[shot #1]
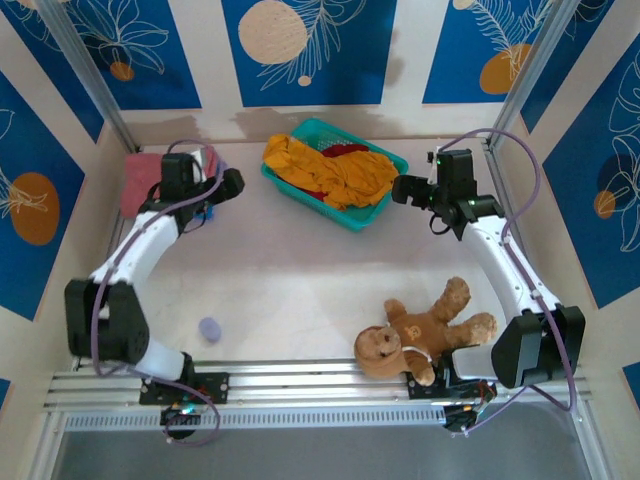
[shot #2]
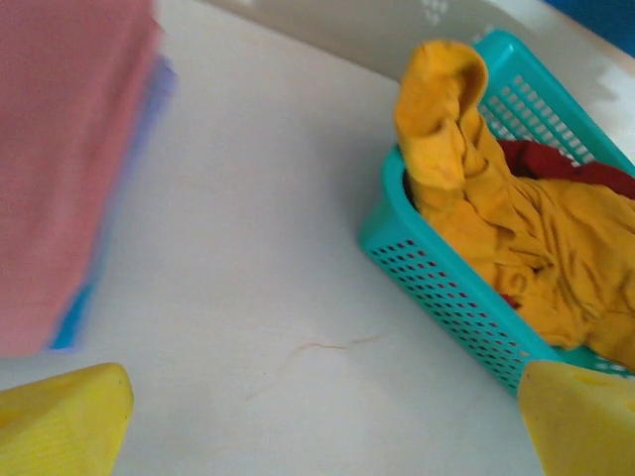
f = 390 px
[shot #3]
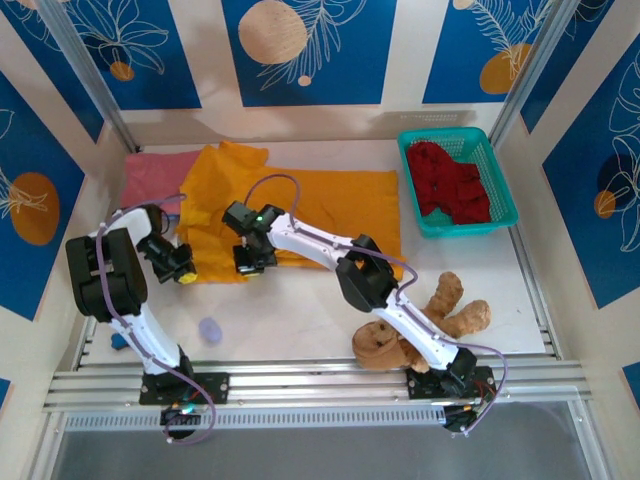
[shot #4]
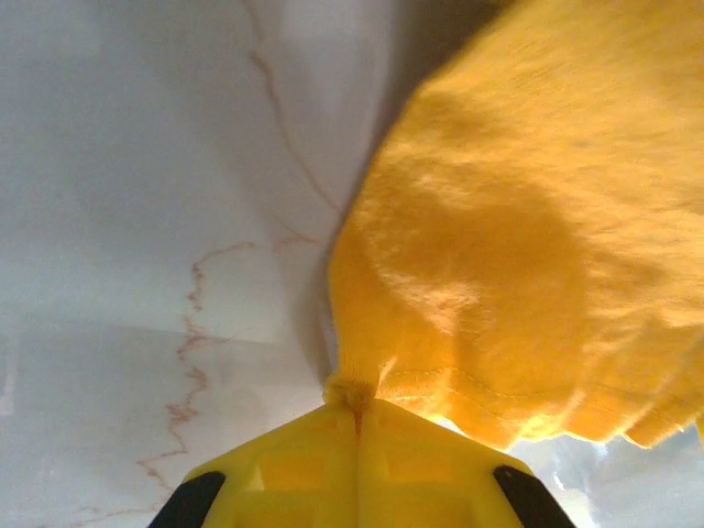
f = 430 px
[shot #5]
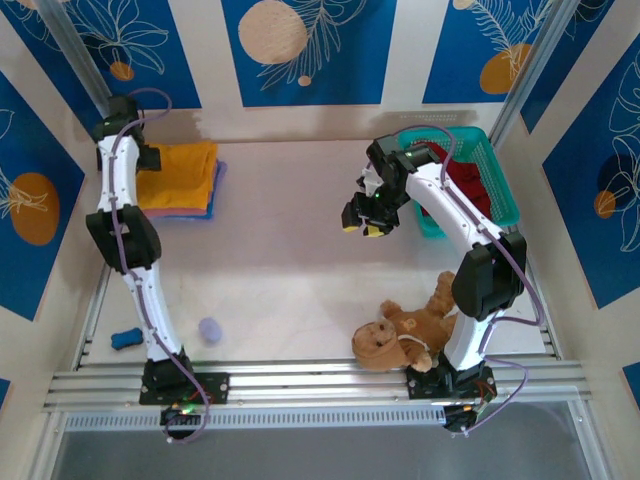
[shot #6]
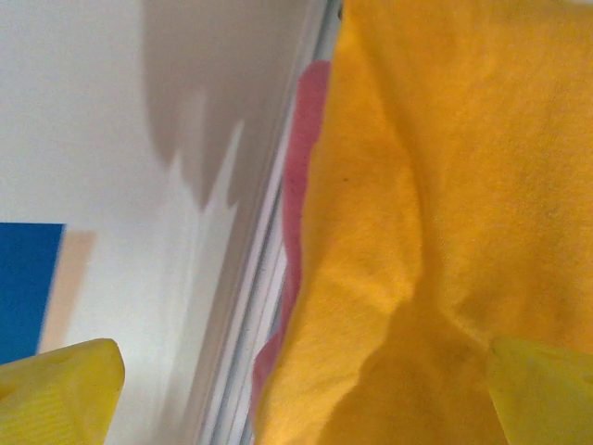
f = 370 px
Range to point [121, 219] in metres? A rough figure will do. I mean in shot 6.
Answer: 0.19
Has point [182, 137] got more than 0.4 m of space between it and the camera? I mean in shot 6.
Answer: no
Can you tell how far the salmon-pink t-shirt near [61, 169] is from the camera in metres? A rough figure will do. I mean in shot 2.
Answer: 0.16
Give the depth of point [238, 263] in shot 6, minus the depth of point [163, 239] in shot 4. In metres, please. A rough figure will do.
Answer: 0.22
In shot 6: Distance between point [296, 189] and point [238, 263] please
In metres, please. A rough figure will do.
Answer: 0.15
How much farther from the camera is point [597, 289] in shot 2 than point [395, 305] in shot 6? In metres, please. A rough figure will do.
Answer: 0.25
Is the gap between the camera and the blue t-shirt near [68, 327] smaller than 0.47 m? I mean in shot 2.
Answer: yes
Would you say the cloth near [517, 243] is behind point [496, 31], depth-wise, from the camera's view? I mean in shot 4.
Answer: yes
